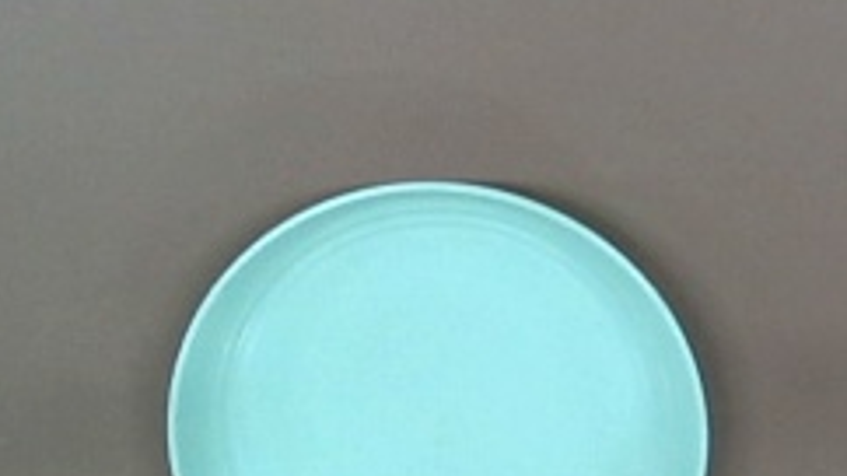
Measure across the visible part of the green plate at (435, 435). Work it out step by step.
Actual size ~ 19.9 cm
Edges: (169, 434), (708, 434)
Size in pixels = 708 - 169 = 539 px
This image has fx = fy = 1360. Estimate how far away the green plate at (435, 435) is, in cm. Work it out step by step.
Distance from the camera = focal length * actual size / size in pixels = 1360 * 19.9 / 539 = 50.2 cm
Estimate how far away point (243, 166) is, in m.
0.499
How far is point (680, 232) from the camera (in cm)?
50.5
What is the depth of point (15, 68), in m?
0.491
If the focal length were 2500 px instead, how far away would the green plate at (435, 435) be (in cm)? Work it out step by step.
Distance from the camera = focal length * actual size / size in pixels = 2500 * 19.9 / 539 = 92.3 cm
